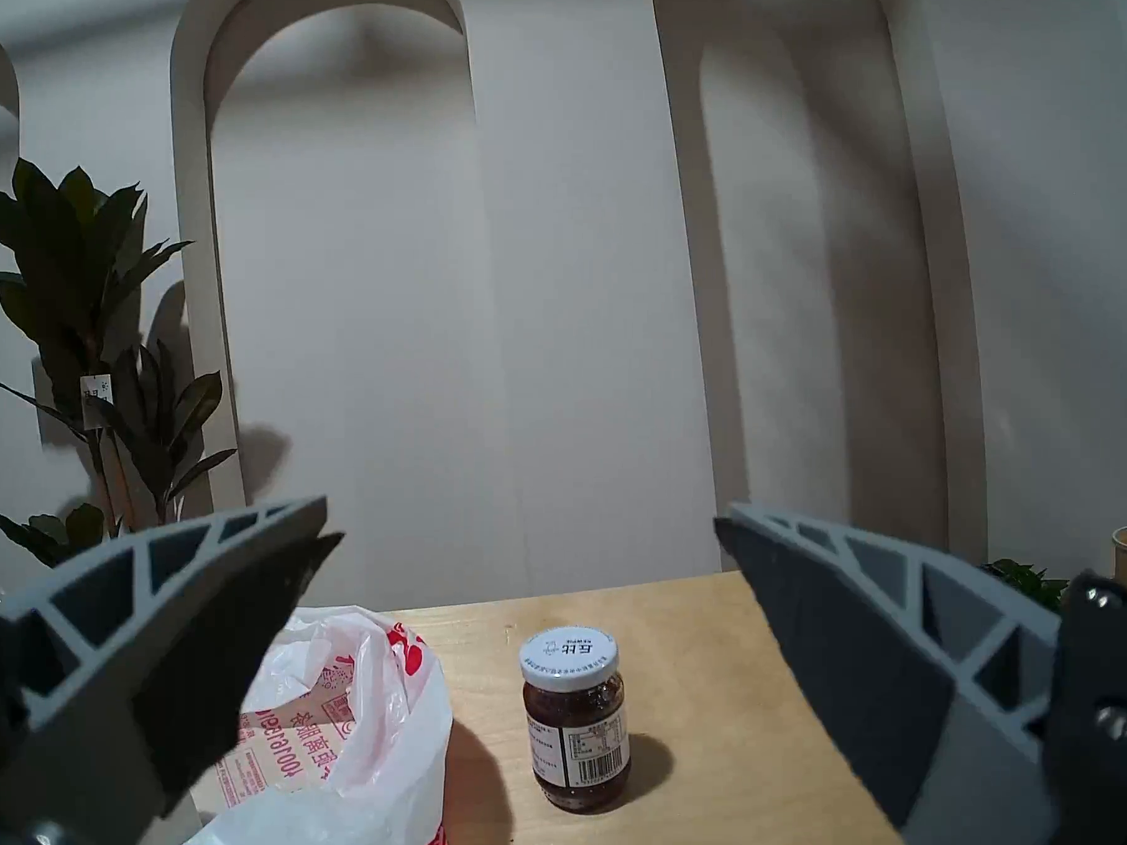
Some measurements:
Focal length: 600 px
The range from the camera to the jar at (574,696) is 30.9 centimetres.
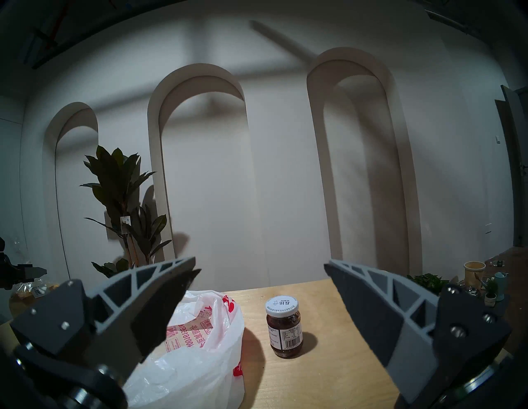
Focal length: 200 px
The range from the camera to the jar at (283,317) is 30.5 centimetres.
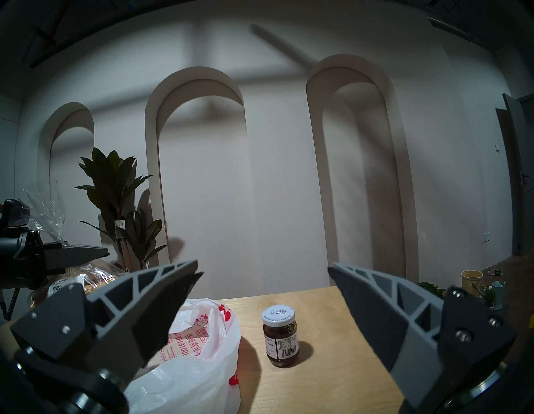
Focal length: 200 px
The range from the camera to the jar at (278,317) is 31.9 centimetres.
